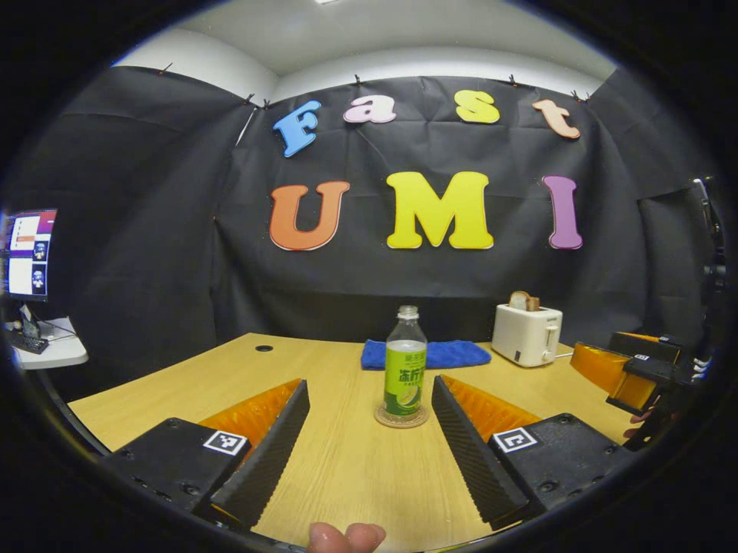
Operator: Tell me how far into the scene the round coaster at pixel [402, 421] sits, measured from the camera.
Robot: 293 mm.
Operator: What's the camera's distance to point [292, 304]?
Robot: 737 mm.
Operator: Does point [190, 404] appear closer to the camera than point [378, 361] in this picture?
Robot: Yes.
